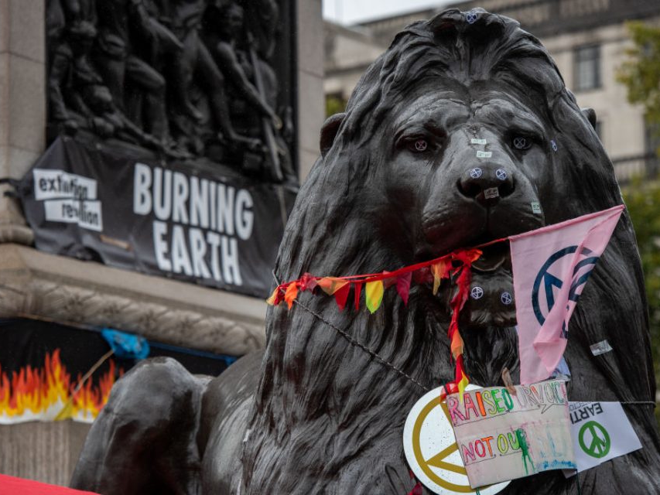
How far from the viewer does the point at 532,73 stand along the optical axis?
5.63m

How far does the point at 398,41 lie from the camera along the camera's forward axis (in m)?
5.73

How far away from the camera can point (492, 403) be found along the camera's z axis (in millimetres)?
5455

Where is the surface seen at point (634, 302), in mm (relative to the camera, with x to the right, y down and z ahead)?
(1005, 180, 5649)

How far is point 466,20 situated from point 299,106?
780cm

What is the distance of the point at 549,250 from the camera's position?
529cm

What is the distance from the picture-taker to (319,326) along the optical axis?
5.63 meters

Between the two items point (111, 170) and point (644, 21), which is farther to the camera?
point (644, 21)

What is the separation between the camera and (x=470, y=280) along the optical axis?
17.3 feet

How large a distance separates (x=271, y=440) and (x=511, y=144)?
127 cm

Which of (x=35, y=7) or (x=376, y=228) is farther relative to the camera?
(x=35, y=7)

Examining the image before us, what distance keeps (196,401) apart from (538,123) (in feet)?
8.64

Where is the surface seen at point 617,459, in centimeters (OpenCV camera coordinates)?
(92, 68, 549)

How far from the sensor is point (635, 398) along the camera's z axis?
5.64 m

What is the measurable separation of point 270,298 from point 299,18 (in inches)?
309

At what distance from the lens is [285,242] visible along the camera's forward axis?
233 inches

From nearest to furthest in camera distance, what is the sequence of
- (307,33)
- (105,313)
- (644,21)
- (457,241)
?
(457,241) → (105,313) → (307,33) → (644,21)

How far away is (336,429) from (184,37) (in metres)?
6.87

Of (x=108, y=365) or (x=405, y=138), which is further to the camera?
(x=108, y=365)

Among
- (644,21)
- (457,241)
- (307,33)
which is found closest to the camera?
(457,241)

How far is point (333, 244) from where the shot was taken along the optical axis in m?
5.70

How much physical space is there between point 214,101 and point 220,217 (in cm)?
86

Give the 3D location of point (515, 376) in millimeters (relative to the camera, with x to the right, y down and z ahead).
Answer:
(596, 414, 5502)
